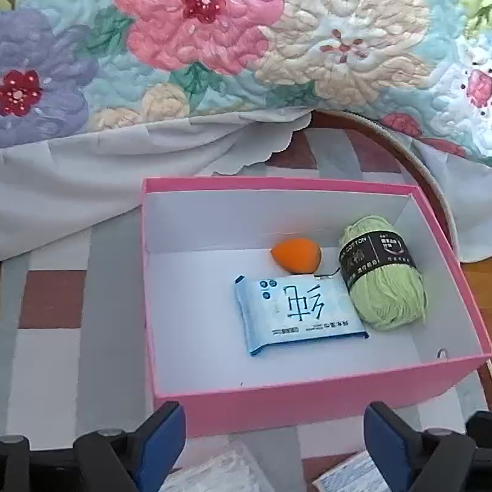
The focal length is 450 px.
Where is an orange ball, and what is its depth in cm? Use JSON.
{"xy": [297, 255], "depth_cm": 46.6}
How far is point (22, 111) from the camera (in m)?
0.328
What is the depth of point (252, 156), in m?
0.501
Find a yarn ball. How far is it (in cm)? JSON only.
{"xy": [388, 296], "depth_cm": 42.3}
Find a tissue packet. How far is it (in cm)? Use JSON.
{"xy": [307, 307], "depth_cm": 44.7}
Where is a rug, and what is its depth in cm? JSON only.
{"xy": [55, 367], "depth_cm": 37.9}
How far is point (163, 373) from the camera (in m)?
0.397
